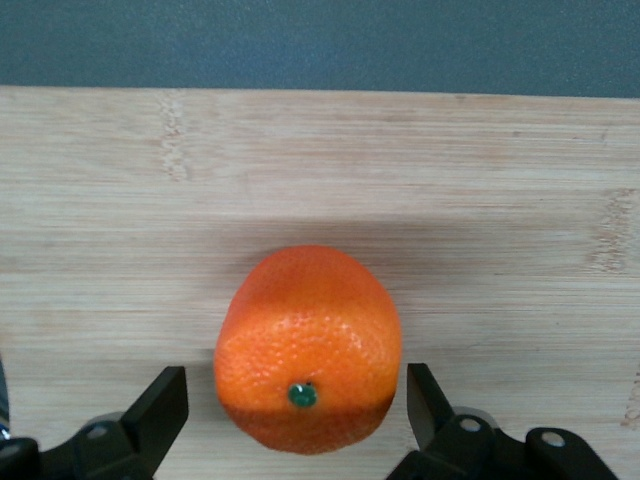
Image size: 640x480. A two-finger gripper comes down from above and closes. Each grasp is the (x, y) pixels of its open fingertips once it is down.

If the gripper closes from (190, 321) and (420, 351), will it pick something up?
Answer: Yes

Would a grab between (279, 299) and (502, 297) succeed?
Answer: No

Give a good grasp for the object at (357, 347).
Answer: [[192, 333], [421, 340]]

